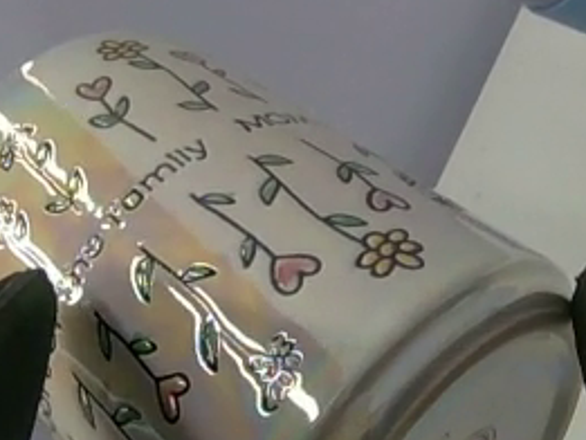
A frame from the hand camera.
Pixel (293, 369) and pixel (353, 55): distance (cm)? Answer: About 72.3 cm, straight-line.
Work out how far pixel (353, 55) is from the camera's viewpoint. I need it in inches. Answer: Its depth is about 32.3 in.
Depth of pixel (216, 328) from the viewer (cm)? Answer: That's 13.0 cm.
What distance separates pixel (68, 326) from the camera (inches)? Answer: 5.9 in.
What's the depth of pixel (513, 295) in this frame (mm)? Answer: I'd say 128 mm.
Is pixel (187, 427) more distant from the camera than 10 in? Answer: no
